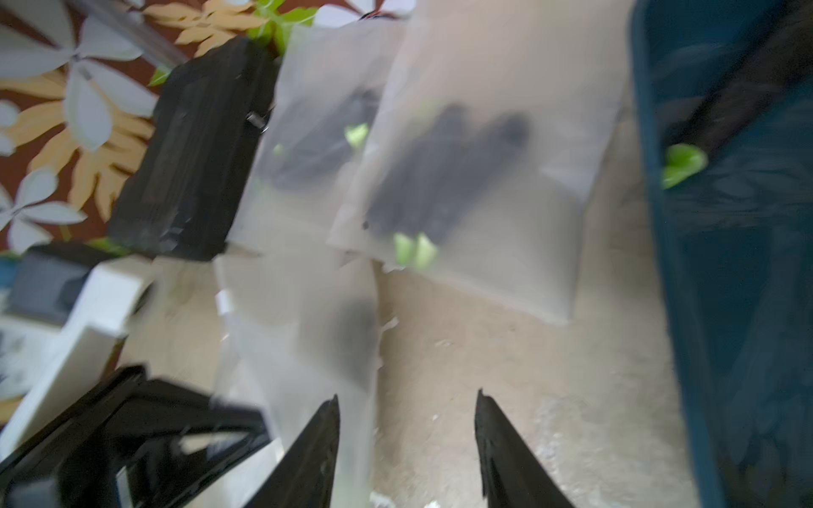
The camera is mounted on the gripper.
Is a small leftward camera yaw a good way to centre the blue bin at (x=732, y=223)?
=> no
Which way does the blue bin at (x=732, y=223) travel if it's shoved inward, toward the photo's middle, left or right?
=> left
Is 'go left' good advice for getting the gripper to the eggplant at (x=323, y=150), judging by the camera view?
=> yes
